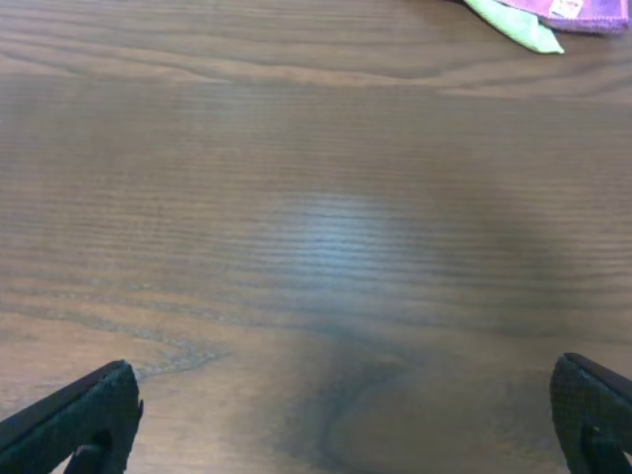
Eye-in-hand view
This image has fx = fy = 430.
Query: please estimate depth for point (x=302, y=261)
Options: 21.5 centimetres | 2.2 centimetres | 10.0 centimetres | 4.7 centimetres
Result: 21.5 centimetres
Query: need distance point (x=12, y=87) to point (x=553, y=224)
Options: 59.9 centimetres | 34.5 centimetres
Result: 34.5 centimetres
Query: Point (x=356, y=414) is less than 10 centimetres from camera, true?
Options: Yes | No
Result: No
